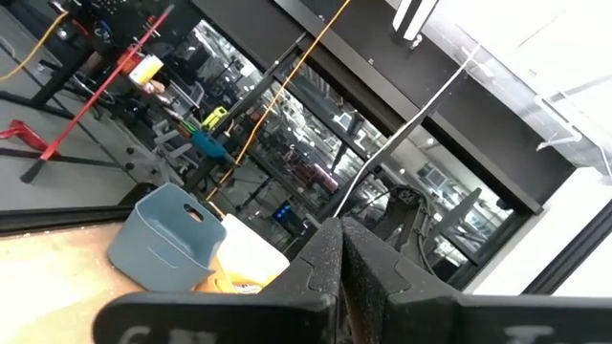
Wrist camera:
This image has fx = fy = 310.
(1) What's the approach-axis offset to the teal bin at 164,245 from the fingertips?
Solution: 25.5 centimeters more.
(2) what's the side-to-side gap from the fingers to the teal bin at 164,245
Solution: Maybe 20.2 centimeters left.
